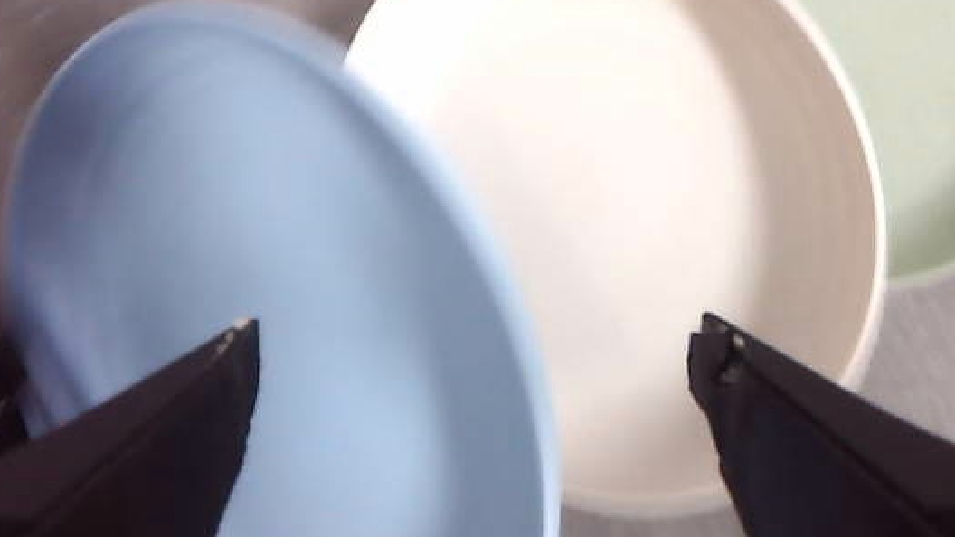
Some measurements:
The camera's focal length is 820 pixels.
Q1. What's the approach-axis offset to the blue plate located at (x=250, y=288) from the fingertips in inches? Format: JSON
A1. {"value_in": 3.7}

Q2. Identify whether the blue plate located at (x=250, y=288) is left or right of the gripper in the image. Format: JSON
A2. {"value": "left"}

